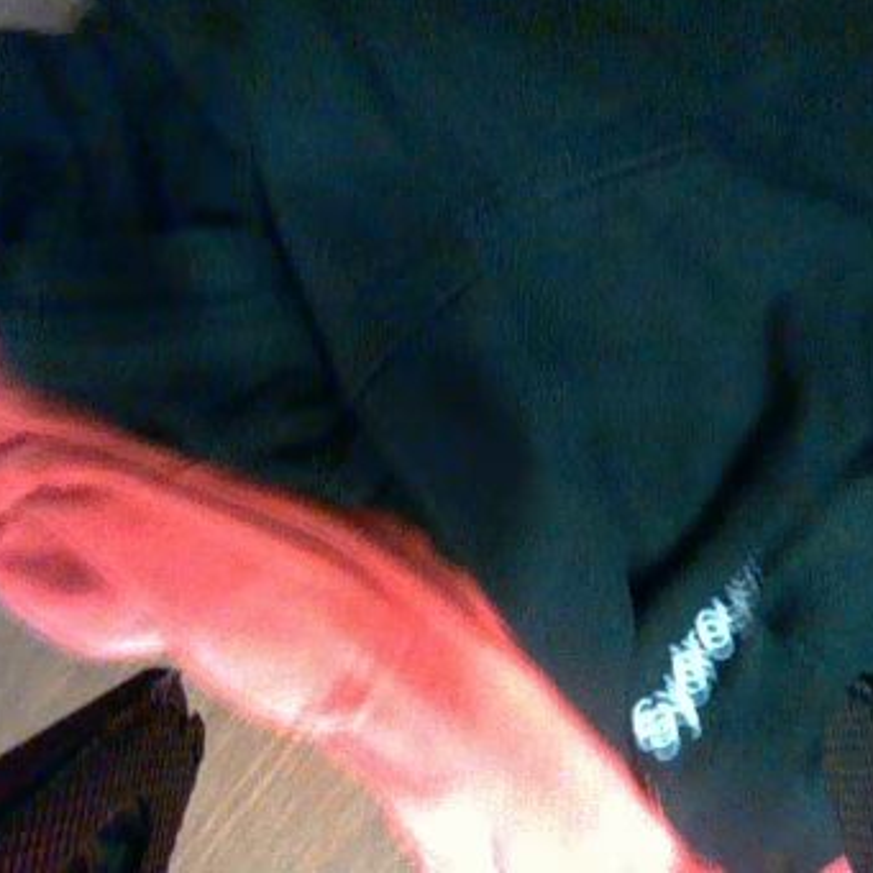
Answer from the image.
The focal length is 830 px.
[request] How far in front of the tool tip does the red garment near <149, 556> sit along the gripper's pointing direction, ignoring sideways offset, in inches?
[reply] Roughly 3.4 in ahead of the tips.
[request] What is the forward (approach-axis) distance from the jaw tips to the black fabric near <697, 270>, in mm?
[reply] 111 mm.
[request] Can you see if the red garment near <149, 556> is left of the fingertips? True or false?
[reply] true
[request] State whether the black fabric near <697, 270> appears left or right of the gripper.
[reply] The answer is right.
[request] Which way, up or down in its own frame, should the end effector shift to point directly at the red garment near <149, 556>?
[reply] It's down.
